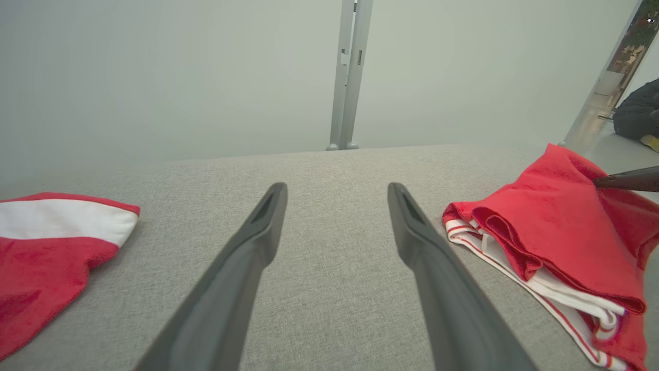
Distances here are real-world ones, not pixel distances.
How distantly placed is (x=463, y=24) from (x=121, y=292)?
899 millimetres

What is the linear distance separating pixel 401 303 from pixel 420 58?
70.3 centimetres

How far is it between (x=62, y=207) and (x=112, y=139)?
489 millimetres

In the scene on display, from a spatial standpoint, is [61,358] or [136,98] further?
[136,98]

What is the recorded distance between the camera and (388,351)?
0.548ft

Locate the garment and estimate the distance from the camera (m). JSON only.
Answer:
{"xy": [556, 226], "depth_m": 0.246}

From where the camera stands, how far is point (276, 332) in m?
0.171

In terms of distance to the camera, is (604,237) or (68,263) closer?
(68,263)

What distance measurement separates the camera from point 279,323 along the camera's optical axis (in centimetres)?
17.6

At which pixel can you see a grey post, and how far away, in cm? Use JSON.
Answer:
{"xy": [353, 70], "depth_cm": 67.3}

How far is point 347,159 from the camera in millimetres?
405

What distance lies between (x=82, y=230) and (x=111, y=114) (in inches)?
19.56

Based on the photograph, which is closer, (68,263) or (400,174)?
(68,263)

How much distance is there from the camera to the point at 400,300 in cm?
19.8

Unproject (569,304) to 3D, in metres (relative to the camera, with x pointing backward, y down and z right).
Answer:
(-0.201, 0.108, 0.204)

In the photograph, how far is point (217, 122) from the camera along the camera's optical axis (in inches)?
24.69

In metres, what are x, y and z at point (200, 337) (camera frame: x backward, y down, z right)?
(-0.053, 0.035, -0.028)

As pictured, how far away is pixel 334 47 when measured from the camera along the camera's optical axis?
0.626 metres

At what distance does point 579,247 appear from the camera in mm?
232
